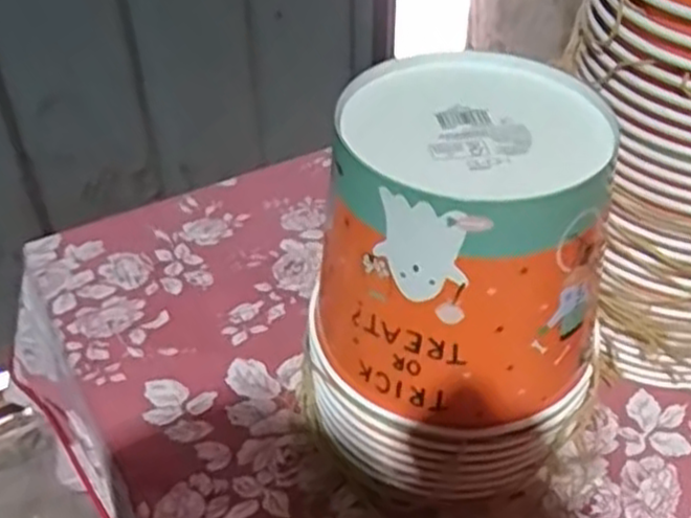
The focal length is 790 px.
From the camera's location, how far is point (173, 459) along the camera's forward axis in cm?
46.4

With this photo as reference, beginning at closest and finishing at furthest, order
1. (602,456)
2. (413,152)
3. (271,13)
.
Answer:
1. (413,152)
2. (602,456)
3. (271,13)

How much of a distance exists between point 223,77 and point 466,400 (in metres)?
0.97

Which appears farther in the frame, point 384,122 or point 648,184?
point 648,184

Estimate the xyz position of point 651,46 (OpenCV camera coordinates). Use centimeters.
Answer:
(15.0, -10.4, 37.7)

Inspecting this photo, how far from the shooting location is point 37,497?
1.41 m

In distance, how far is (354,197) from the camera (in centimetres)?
35.3

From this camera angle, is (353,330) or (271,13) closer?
(353,330)

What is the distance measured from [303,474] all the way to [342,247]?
0.15m

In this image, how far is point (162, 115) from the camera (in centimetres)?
125.0

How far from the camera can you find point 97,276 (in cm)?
58.4

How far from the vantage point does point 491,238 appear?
0.33 meters

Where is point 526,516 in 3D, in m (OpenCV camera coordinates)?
(0.100, 0.143, 0.430)

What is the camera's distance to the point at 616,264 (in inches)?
17.63

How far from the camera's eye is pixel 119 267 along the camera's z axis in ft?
1.93

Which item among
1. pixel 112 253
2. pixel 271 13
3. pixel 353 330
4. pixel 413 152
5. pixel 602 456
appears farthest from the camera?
pixel 271 13

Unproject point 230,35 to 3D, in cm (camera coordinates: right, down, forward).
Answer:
(-17.5, -34.3, 121.6)

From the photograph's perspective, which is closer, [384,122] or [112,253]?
[384,122]

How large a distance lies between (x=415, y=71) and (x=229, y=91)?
0.92 m

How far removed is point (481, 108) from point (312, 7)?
1.00 metres

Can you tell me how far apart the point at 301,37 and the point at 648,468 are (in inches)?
41.17

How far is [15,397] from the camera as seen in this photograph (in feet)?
5.02

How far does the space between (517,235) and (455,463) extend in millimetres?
140
